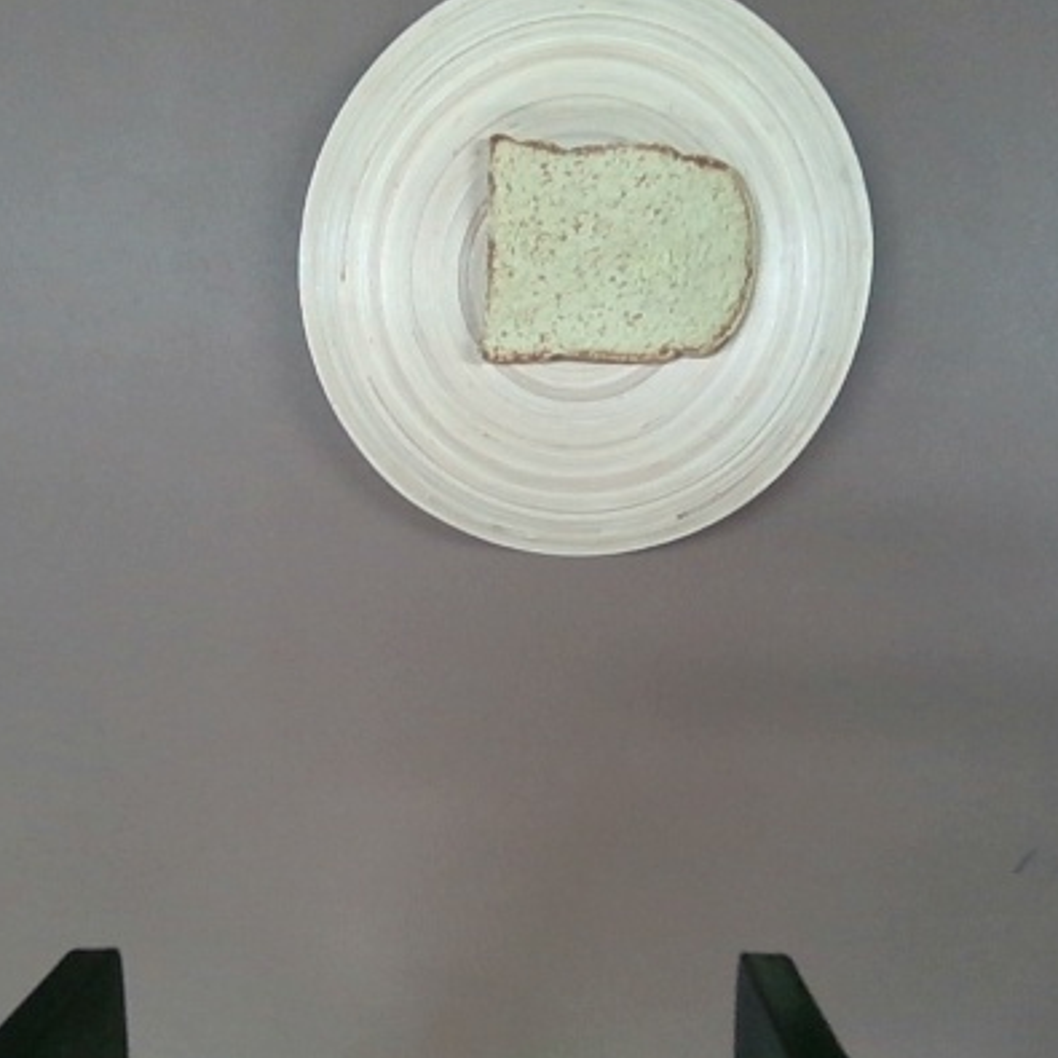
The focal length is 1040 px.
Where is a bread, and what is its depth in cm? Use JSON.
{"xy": [622, 247], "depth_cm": 55.3}
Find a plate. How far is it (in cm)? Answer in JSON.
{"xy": [561, 456], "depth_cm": 59.3}
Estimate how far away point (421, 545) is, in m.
0.633
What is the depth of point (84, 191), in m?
0.592
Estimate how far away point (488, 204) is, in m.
0.569
